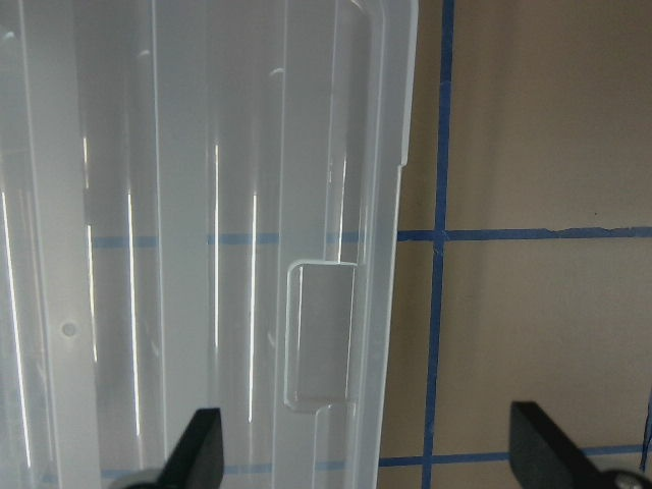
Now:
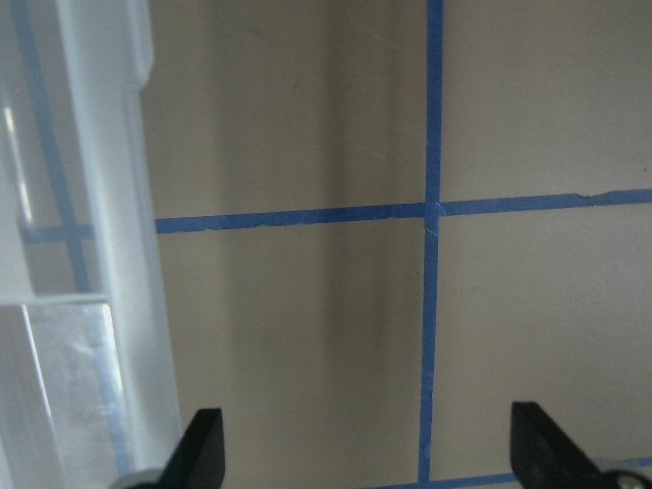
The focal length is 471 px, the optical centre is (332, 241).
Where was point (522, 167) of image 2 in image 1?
[505, 208]
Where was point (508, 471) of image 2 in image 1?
[496, 451]
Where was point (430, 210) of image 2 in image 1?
[438, 236]
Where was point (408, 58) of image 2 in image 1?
[425, 129]
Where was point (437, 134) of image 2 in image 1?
[444, 182]
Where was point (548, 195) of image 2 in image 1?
[524, 229]
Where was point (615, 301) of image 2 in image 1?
[578, 312]
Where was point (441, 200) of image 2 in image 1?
[446, 228]
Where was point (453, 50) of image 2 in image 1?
[456, 125]
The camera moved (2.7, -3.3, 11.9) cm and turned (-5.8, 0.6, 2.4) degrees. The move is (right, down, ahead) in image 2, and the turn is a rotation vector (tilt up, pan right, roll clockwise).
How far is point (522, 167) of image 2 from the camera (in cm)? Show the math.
In image 1: (505, 208)
Lens distortion: small
With the camera's turn undone = (505, 208) rotated by (5.8, -0.6, -2.4) degrees = (499, 153)
Disparity in x = 499 - 522 = -23 px
Pixels from centre = 499 - 332 = 167 px
Depth = (focal length * move right - pixels from centre * move ahead) / disparity = (471 * 2.7 - 167 * 11.9) / (-23) = (1271.7 - 1987.3) / (-23) = -715.6 / (-23) = 31.1 cm
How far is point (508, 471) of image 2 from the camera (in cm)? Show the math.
In image 1: (496, 451)
Lens distortion: small
With the camera's turn undone = (496, 451) rotated by (5.8, -0.6, -2.4) degrees = (492, 389)
Disparity in y = 389 - 471 = -82 px
Pixels from centre = 389 - 241 = 148 px
Depth = (focal length * move down - pixels from centre * move ahead) / disparity = (471 * (-3.3) - 148 * 11.9) / (-82) = (-1554.3 - 1761.2) / (-82) = -3315.5 / (-82) = 40.4 cm
